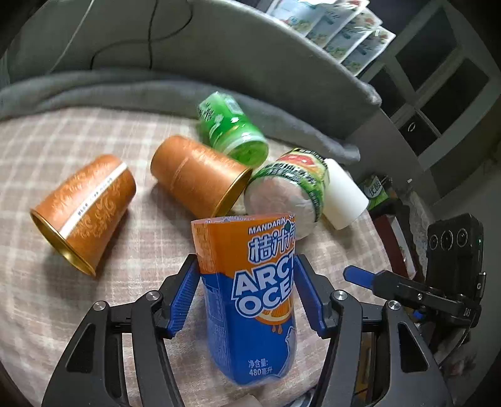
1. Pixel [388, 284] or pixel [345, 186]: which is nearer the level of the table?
Of pixel [388, 284] and pixel [345, 186], pixel [345, 186] is lower.
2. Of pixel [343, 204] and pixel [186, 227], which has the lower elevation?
Of pixel [343, 204] and pixel [186, 227], pixel [186, 227] is lower.
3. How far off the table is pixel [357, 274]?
Relative to the table, the height of pixel [357, 274] is 5.7cm.
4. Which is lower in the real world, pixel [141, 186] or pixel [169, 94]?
The one that's lower is pixel [141, 186].
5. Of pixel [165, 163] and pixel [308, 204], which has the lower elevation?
The one that's lower is pixel [165, 163].
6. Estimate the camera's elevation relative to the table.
The camera is 17.6cm above the table.
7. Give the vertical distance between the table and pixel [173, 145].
Pixel [173, 145] is 5.3cm above the table.
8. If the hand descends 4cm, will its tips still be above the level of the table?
yes
